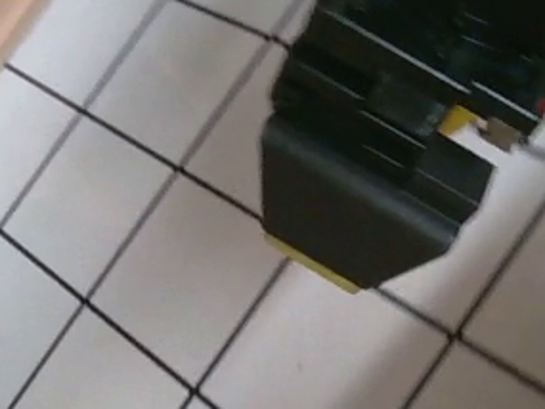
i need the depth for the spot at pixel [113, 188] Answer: 48.5 cm.
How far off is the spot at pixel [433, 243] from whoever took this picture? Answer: 20.5 cm.
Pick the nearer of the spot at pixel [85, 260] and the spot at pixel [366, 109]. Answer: The spot at pixel [366, 109].
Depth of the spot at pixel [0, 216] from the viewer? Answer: 51.5 cm.
